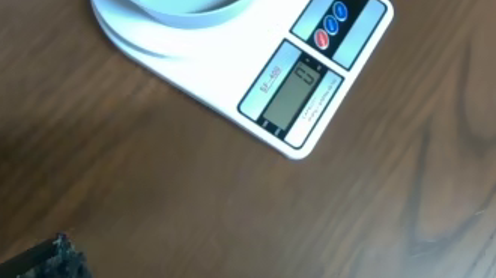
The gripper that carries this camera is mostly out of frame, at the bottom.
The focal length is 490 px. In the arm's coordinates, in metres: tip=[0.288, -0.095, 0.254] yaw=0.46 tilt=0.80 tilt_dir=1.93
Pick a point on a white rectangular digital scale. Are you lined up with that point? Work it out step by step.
White rectangular digital scale: pixel (271, 65)
Where the gripper would land if it went straight down: (281, 273)
Error right in the picture ≈ -0.012 m
Error up in the picture ≈ 0.147 m
Picture right, in the arm's axes = (cos(yaw), sin(yaw)) = (cos(0.46), sin(0.46)) = (0.896, 0.444)
Picture up, in the arm's axes = (-sin(yaw), cos(yaw)) = (-0.444, 0.896)
Move = error right × picture right + error up × picture up = -0.012 × (0.896, 0.444) + 0.147 × (-0.444, 0.896) = (-0.076, 0.126) m
Goal = tip + move = (0.288, -0.095) + (-0.076, 0.126) = (0.212, 0.031) m
Length of the move = √((-0.076)² + 0.126²) = 0.147 m
Lined up (within 0.02 m)? 0.147 ≥ 0.02, so no
